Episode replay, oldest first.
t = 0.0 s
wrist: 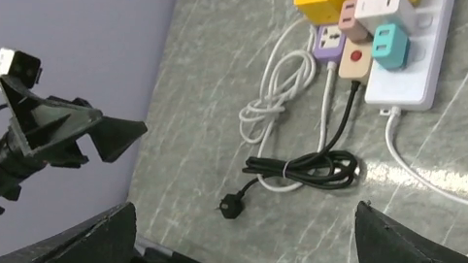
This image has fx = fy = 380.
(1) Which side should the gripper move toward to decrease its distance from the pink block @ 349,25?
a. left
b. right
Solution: b.
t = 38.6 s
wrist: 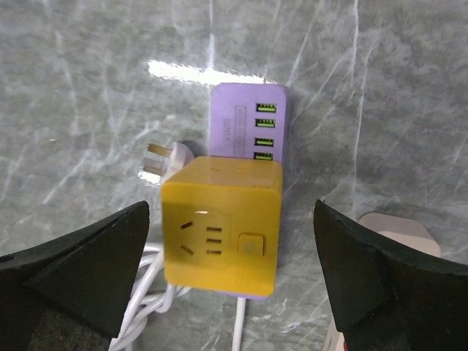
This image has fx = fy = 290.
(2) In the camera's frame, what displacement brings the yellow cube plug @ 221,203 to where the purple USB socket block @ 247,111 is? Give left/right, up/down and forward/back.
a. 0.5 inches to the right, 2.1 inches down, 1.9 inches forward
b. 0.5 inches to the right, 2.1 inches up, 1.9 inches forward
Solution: b.
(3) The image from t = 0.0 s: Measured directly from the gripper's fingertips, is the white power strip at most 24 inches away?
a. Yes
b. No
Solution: a.
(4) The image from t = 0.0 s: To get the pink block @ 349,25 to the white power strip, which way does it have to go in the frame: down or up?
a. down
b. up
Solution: a.
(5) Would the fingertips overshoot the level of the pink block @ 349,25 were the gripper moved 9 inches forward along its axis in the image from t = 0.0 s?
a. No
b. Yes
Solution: a.
